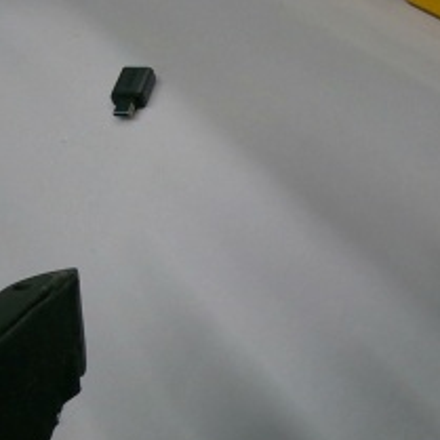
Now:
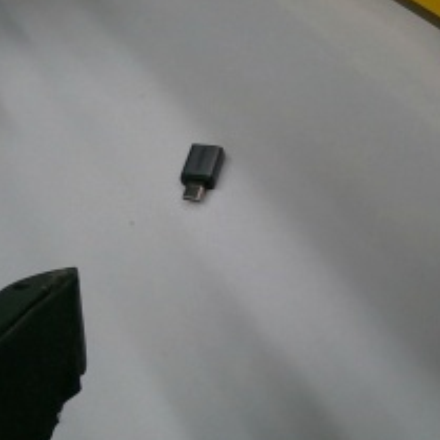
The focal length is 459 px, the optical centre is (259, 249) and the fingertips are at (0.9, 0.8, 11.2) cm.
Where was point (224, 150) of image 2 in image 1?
[154, 72]
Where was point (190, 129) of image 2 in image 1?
[121, 59]
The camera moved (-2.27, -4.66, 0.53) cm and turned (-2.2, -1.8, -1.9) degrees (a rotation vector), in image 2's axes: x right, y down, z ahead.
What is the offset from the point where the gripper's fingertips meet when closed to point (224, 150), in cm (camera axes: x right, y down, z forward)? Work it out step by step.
In image 1: (154, 72)
Lens distortion: small
With the camera's turn undone = (154, 72) rotated by (2.2, 1.8, 1.9) degrees = (174, 49)
Parallax in y = 49 - 150 = -101 px
Pixels from centre = 49 - 249 = -200 px
Depth = (focal length * move down - pixels from centre * move ahead) / parallax = (459 * (-4.66) - (-200) * 0.53) / (-101) = (-2138.94 - (-106)) / (-101) = -2032.94 / (-101) = 20.1 cm
Right of the camera = (x - centre x) * depth / focal length = (224 - 259) * 20.1 / 459 = -1.5 cm
Down from the camera = (y - centre y) * depth / focal length = (150 - 249) * 20.1 / 459 = -4.3 cm
Offset = (right, down, depth) - fingertips = (-1.5, -4.3, 20.1) - (0.9, 0.8, 11.2) = (-2.4, -5.1, 8.9) cm
Would the fingertips close on that exact spot? no
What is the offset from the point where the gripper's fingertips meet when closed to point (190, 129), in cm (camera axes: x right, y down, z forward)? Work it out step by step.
In image 1: (121, 59)
Lens distortion: small
With the camera's turn undone = (121, 59) rotated by (2.2, 1.8, 1.9) degrees = (141, 35)
Parallax in y = 35 - 129 = -94 px
Pixels from centre = 35 - 249 = -214 px
Depth = (focal length * move down - pixels from centre * move ahead) / parallax = (459 * (-4.66) - (-214) * 0.53) / (-94) = (-2138.94 - (-113.42)) / (-94) = -2025.52 / (-94) = 21.5 cm
Right of the camera = (x - centre x) * depth / focal length = (190 - 259) * 21.5 / 459 = -3.2 cm
Down from the camera = (y - centre y) * depth / focal length = (129 - 249) * 21.5 / 459 = -5.6 cm
Offset = (right, down, depth) - fingertips = (-3.2, -5.6, 21.5) - (0.9, 0.8, 11.2) = (-4.1, -6.4, 10.3) cm
Would the fingertips close on that exact spot? no
